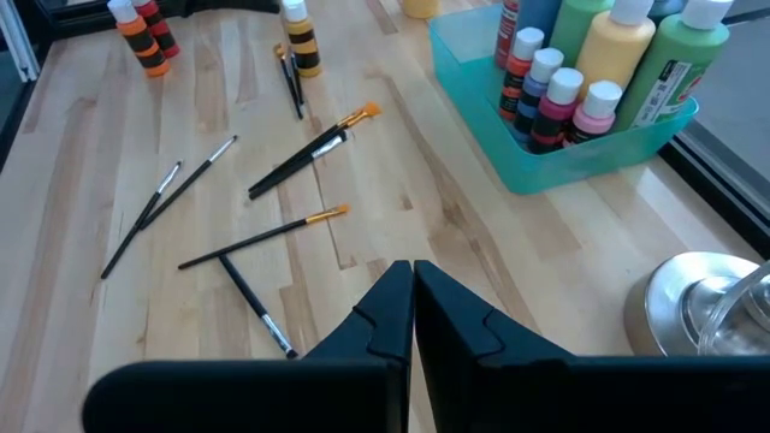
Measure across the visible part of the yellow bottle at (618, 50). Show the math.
True size ~ 4.8 cm
Edges: (586, 36), (639, 59)
Size in the image = sqrt((639 - 586)**2 + (59 - 36)**2) = 58 px
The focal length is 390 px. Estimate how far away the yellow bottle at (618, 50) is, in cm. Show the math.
Distance from the camera = focal length * true size / size in the image = 390 * 4.8 / 58 = 32.3 cm
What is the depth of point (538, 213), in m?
0.381
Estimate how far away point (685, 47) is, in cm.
30.6
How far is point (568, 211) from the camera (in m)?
0.381
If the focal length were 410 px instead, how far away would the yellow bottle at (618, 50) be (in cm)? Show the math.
Distance from the camera = focal length * true size / size in the image = 410 * 4.8 / 58 = 33.9 cm
